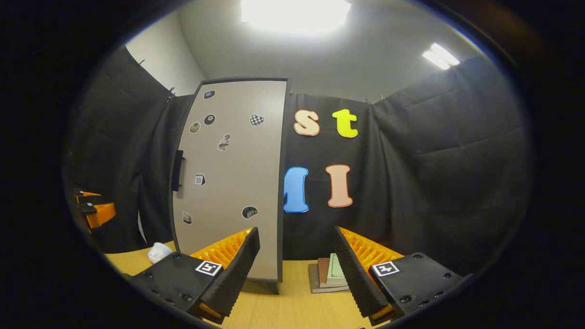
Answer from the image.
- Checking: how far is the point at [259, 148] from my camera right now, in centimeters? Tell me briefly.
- The depth of the point at [259, 148] is 44.0 centimeters.
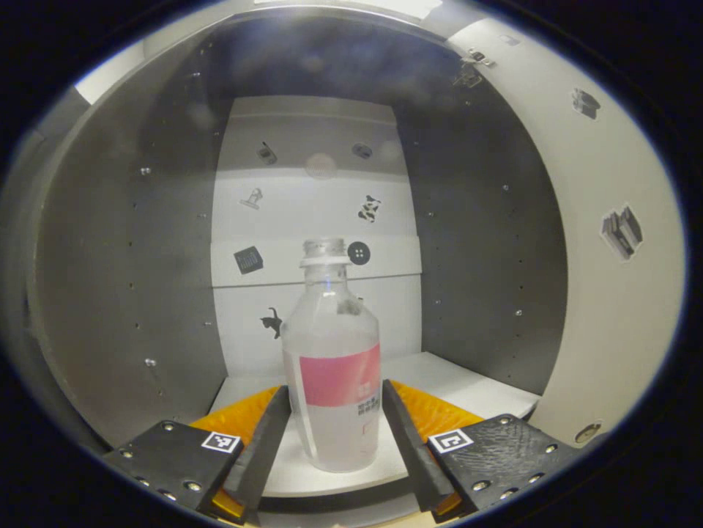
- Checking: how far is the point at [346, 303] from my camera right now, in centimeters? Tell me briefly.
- The depth of the point at [346, 303] is 11.6 centimeters.
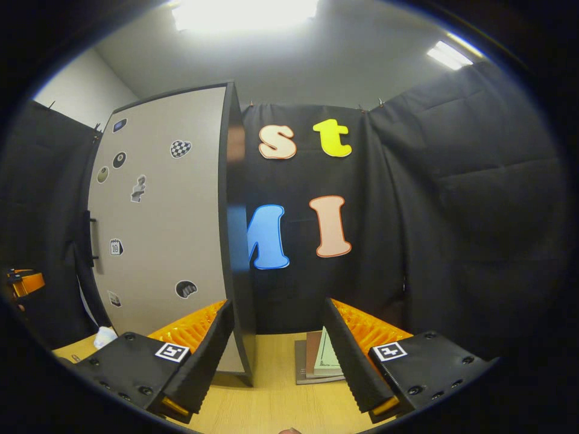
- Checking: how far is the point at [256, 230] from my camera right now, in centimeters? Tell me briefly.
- The depth of the point at [256, 230] is 88.1 centimeters.
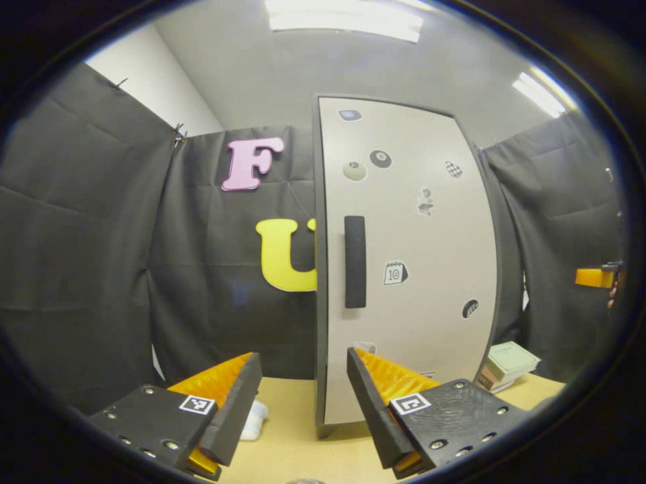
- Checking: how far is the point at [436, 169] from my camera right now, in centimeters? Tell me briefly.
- The depth of the point at [436, 169] is 36.8 centimeters.
